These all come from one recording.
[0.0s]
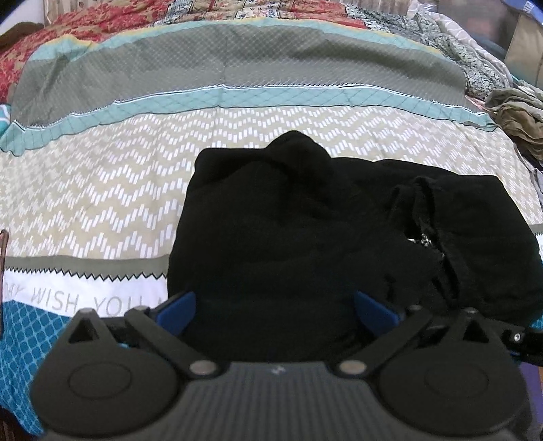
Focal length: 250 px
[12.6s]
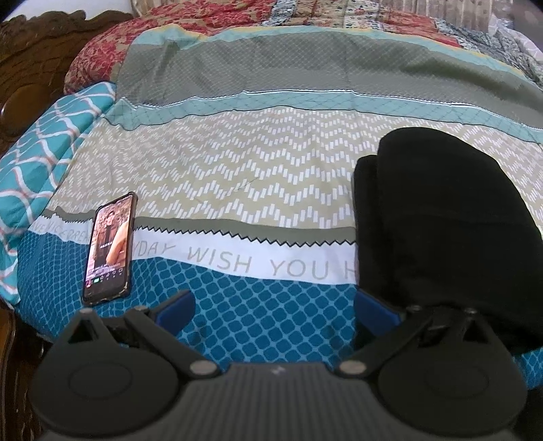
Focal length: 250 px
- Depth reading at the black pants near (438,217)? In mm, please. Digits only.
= 163
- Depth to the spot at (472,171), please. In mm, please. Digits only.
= 184
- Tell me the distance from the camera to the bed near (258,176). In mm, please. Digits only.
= 309
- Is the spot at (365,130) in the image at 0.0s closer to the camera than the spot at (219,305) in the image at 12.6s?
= no
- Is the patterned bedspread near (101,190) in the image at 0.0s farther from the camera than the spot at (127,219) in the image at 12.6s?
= no
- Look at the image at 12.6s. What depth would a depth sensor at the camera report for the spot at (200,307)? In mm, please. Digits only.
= 212
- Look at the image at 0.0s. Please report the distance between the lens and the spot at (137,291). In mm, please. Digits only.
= 185
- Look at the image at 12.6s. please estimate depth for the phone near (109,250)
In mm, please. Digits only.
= 264
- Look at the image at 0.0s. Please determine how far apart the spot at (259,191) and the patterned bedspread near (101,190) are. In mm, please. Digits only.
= 209
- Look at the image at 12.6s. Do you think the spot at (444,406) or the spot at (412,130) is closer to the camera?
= spot at (444,406)
